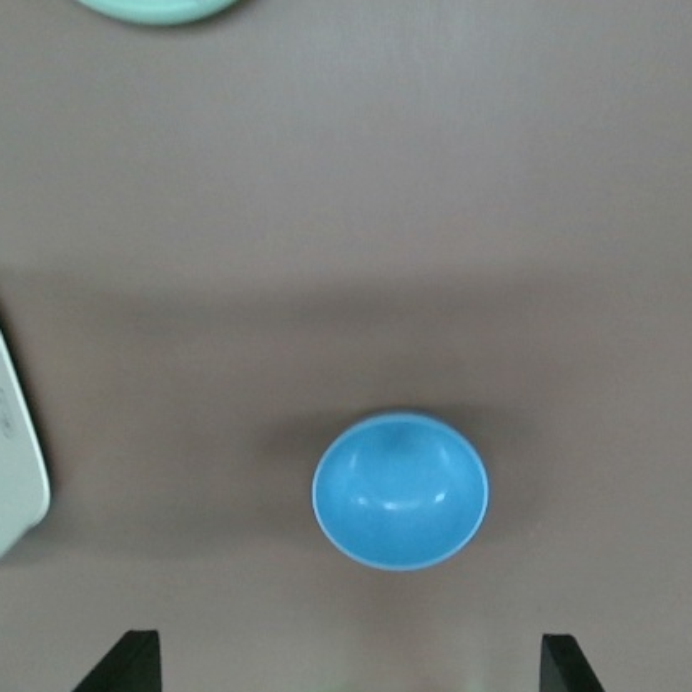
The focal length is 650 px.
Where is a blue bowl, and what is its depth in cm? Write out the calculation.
Position in the image: (398, 484)
Endpoints: (313, 491), (488, 491)
Span in the image = 488 − 313 = 175 px
Real span ≈ 13.5 cm
Depth = focal length × real span ÷ span in the image = 650 × 13.5 ÷ 175 = 50.1 cm
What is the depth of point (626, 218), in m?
0.469
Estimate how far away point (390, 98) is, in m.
0.438
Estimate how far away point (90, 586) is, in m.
0.587
